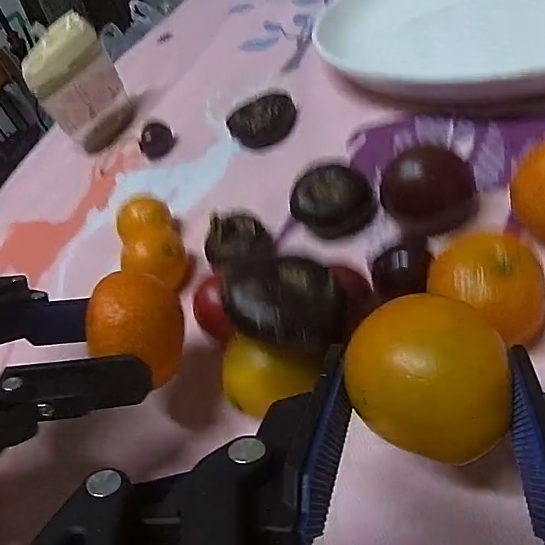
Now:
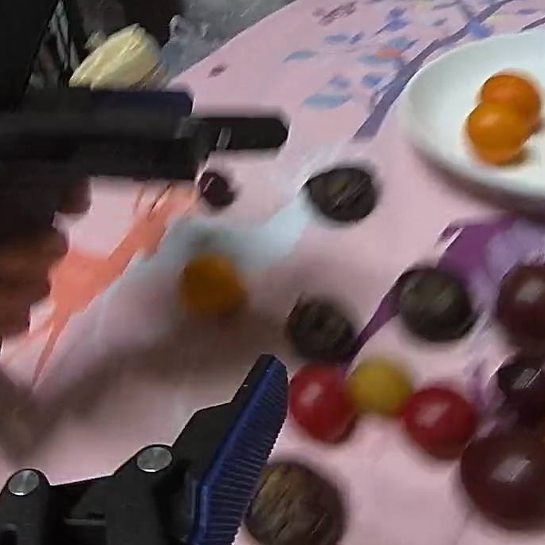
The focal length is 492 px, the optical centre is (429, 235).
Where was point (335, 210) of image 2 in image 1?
[254, 137]
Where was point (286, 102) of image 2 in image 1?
[222, 52]
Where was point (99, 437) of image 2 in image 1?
hidden
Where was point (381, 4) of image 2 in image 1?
out of view
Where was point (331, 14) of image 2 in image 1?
out of view
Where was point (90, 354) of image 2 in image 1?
hidden
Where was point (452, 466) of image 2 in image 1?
hidden
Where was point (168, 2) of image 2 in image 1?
out of view
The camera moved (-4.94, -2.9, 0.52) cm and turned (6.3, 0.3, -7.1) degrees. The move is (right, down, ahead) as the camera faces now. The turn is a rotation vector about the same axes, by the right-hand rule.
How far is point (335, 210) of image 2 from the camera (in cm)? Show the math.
Match in image 1: (254, 137)
Lens distortion: too large to triangulate
Depth by eye ≈ 29.5 cm
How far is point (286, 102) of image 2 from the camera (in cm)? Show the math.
Match in image 1: (222, 52)
Lens distortion: too large to triangulate
Depth by eye ≈ 44.6 cm
